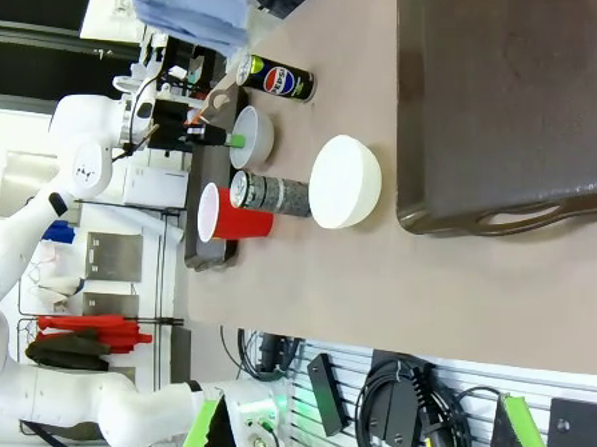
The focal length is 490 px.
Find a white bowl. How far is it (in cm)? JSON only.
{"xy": [345, 186], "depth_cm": 54.7}
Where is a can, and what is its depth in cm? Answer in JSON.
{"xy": [259, 72], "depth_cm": 65.0}
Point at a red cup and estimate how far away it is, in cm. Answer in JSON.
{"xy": [226, 222], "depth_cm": 75.1}
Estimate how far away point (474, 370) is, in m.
0.631
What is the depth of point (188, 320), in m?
4.131
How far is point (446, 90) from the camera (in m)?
0.485
